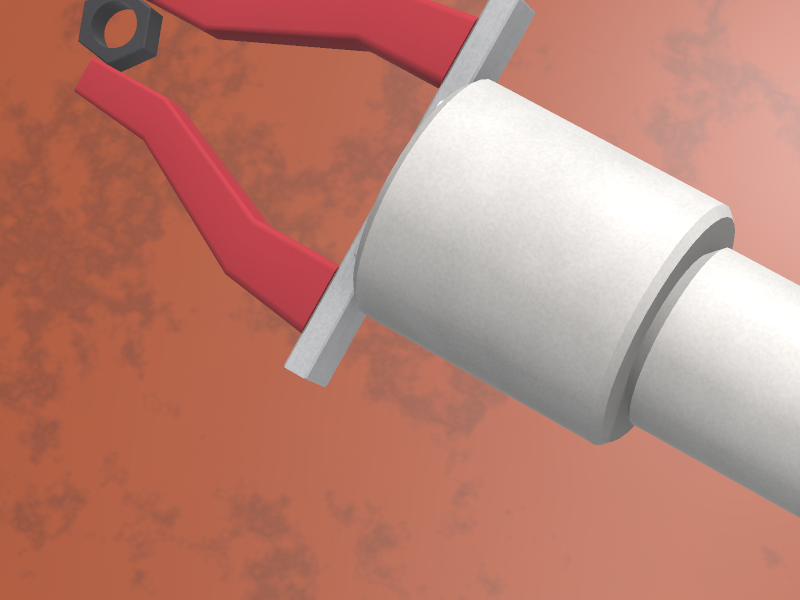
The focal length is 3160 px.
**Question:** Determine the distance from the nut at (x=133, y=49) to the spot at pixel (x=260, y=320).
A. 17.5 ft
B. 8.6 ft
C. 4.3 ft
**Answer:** C. 4.3 ft

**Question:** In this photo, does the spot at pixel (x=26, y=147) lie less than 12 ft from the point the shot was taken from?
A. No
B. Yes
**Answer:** B. Yes

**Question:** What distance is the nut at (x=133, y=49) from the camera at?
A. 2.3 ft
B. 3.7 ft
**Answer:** A. 2.3 ft

